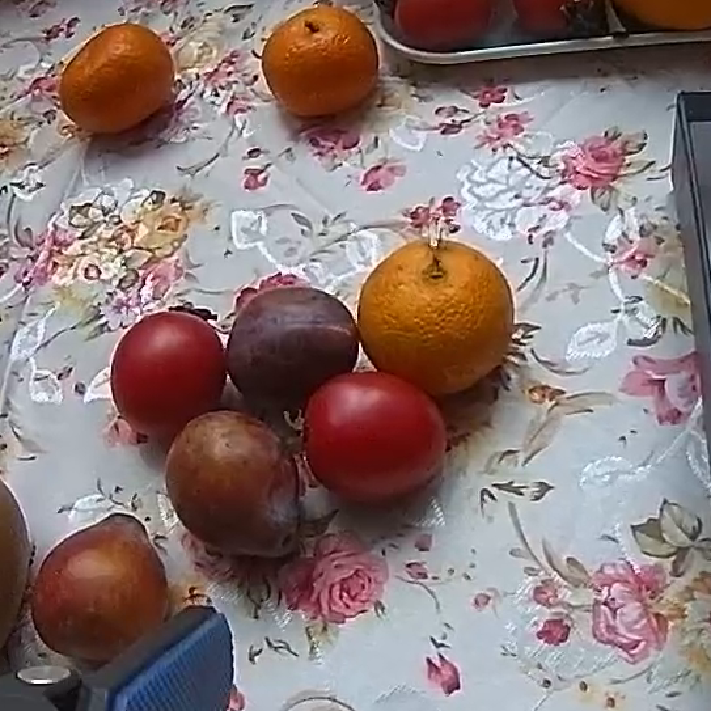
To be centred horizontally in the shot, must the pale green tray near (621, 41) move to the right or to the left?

Left.

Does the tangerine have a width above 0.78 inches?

Yes.

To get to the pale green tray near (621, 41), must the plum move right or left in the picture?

Right.

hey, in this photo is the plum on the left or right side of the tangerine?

Left.

